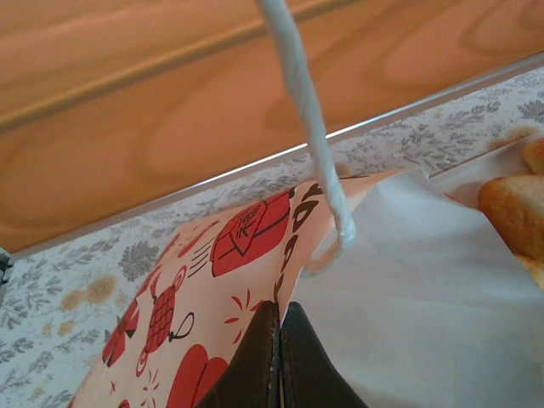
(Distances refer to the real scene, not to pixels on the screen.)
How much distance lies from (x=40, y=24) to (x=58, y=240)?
0.32 meters

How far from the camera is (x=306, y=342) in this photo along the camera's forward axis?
68 mm

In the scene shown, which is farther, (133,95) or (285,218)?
(133,95)

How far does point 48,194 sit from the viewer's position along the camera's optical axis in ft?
1.62

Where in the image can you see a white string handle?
[308,118]

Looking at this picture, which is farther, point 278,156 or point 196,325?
point 278,156

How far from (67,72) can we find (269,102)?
26.3 cm

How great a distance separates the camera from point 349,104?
54.0cm

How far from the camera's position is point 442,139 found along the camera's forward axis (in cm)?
47.6

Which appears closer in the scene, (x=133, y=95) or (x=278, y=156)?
(x=133, y=95)

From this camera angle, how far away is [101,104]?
1.413 feet

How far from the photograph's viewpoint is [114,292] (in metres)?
0.43

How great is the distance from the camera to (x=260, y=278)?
0.09 metres

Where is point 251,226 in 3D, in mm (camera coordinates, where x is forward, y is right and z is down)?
(112, -7, 8)

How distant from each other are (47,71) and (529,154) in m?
0.58

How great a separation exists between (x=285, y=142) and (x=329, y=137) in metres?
0.07

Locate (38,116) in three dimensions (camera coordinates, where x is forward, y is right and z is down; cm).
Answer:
(41.8, -29.8, -11.0)

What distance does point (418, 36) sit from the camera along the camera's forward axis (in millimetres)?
494
